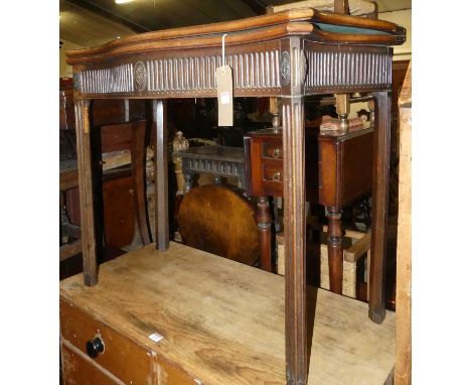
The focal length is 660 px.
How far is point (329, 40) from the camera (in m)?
1.620
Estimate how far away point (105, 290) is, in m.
2.095
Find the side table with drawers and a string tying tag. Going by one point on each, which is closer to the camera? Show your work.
Side table with drawers: at (322, 181), depth ≈ 237.7 cm
String tying tag: at (224, 91), depth ≈ 167.6 cm
Comparison: 167.6 < 237.7
Answer: string tying tag
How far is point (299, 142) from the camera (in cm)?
159.7
